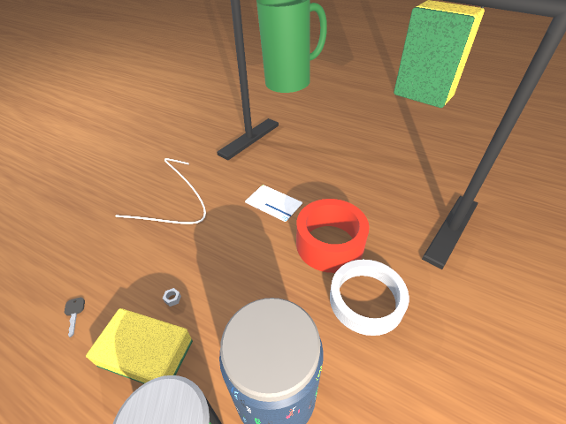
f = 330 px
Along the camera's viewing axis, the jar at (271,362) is 25.5 cm out.
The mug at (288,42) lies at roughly 44.1 cm from the camera.
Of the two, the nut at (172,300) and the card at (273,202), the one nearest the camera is the nut.
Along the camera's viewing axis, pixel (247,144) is 68.3 cm out.
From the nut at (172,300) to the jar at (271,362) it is 22.4 cm.
